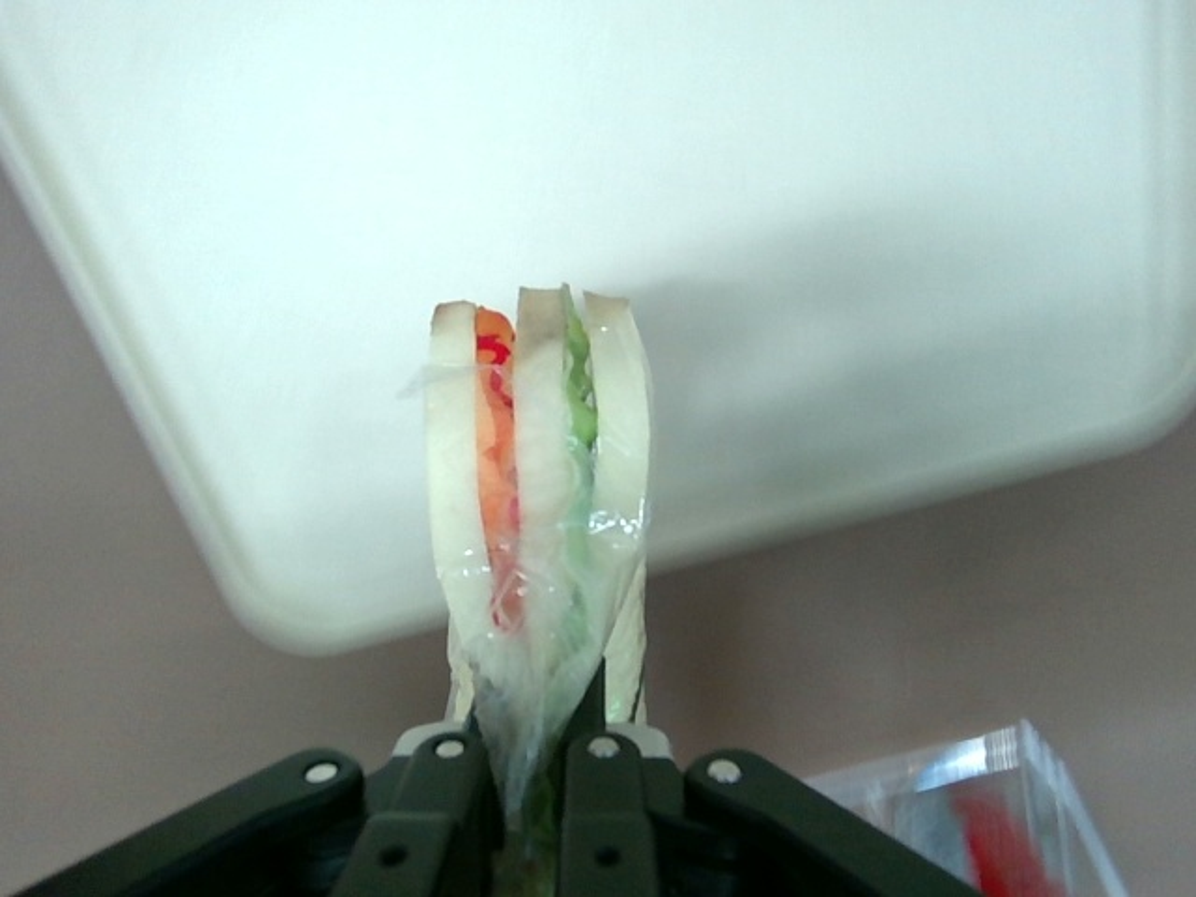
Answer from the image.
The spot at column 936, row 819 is 23 mm above the table.
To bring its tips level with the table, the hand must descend 129 mm.
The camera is 265 mm above the table.
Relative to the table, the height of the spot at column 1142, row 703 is 0 mm.
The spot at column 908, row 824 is 18 mm above the table.
